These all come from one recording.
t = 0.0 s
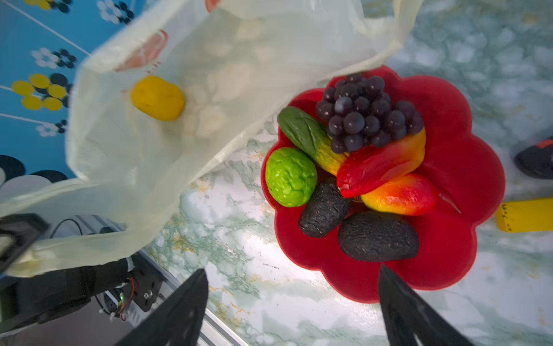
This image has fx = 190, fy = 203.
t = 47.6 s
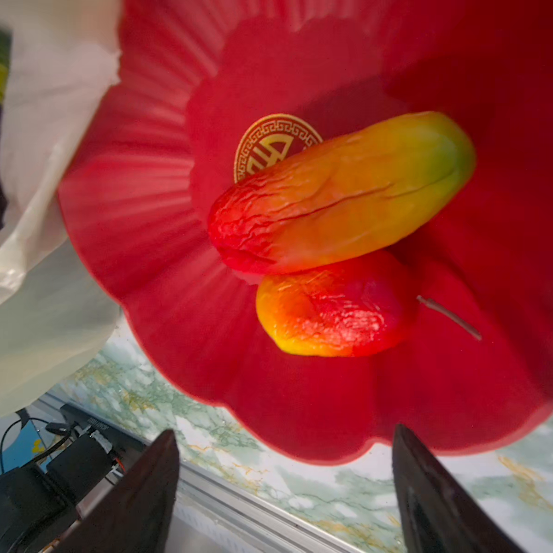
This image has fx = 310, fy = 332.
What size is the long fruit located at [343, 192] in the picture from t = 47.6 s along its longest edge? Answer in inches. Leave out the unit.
4.1

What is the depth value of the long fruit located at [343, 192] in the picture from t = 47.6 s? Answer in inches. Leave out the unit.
4.2

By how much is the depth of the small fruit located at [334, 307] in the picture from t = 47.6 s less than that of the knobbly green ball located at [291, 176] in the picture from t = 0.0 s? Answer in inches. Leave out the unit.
3.6

